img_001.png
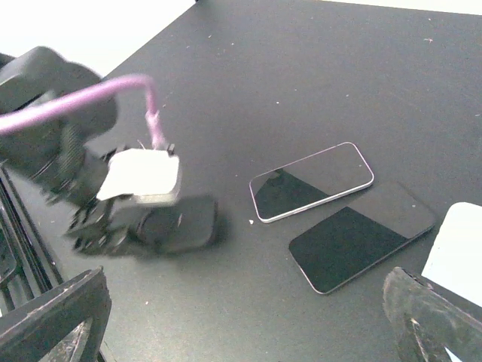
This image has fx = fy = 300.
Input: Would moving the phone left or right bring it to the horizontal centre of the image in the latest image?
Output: Left.
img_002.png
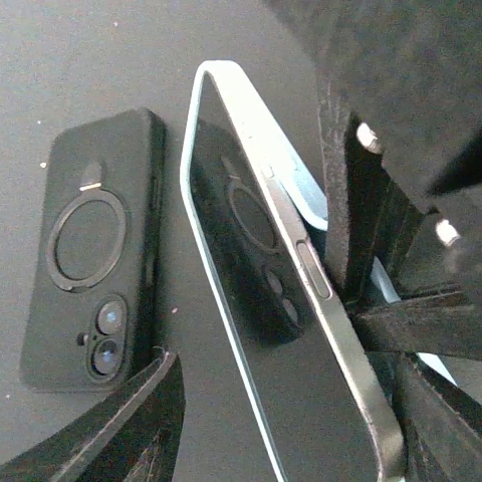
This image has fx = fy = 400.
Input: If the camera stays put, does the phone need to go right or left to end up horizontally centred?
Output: Right.
